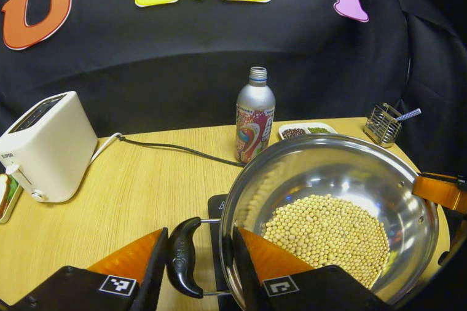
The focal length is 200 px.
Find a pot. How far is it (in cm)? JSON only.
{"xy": [337, 165], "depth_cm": 21.0}
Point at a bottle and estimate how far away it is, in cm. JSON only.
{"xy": [255, 107], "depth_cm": 26.9}
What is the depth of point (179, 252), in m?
0.123
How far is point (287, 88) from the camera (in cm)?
51.9
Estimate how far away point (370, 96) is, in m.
0.482
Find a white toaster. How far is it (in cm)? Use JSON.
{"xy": [45, 148], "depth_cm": 23.2}
